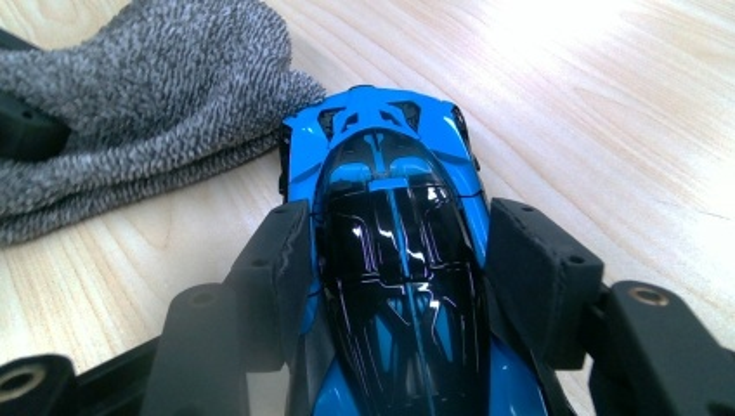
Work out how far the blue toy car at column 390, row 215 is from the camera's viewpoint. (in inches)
3.5
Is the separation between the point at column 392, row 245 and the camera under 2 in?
No.
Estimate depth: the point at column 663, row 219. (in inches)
5.5
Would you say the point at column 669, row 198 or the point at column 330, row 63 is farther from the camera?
point at column 330, row 63
